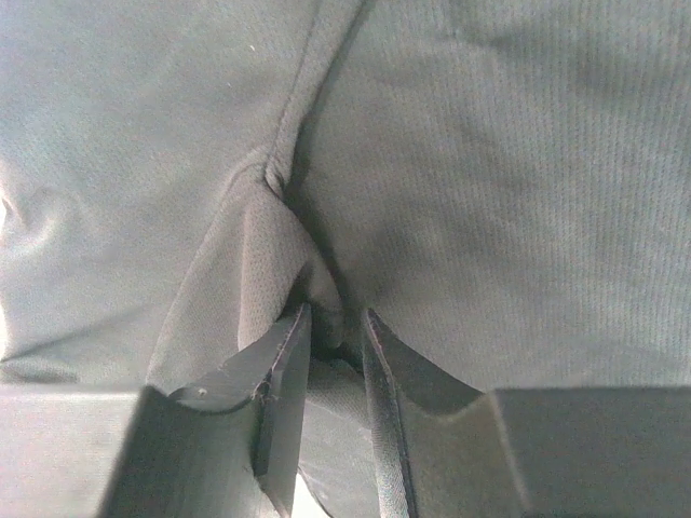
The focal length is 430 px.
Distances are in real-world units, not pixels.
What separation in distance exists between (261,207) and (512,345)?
4.27 inches

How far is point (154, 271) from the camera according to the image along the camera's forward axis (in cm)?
16.1

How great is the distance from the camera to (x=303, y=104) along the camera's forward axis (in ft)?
0.365

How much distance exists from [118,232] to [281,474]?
0.113 metres

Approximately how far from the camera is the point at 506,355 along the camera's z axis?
166 millimetres

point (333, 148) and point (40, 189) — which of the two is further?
point (40, 189)

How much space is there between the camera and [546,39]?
0.094 metres

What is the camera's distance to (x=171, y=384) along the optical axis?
201mm

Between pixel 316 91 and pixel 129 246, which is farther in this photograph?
pixel 129 246

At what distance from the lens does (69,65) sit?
0.115 meters

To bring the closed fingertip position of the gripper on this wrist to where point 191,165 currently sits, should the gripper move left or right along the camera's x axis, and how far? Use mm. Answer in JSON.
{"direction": "left", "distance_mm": 43}

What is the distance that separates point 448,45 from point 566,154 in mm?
43

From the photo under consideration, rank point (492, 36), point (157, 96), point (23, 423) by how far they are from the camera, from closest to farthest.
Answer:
1. point (23, 423)
2. point (492, 36)
3. point (157, 96)

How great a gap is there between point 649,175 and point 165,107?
0.435 ft

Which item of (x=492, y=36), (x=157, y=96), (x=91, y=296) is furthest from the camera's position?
(x=91, y=296)

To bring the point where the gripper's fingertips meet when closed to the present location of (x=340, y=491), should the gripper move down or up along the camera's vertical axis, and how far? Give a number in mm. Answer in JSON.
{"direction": "down", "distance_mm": 124}

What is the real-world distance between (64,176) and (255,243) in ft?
0.231

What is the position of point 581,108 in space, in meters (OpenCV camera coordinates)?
(0.060, -0.038, 0.102)

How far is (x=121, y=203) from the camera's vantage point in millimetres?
142

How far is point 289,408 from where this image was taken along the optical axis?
8.6 cm

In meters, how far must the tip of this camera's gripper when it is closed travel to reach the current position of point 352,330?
0.016

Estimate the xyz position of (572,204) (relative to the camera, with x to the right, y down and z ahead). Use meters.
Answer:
(0.067, -0.017, 0.119)

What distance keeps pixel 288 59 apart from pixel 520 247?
0.088 meters

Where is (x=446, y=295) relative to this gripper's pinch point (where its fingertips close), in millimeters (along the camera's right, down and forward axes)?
(40, -7, 1)

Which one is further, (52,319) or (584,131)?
(52,319)

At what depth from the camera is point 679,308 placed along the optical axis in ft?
0.451

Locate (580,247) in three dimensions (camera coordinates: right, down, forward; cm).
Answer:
(7.5, -0.5, 12.9)
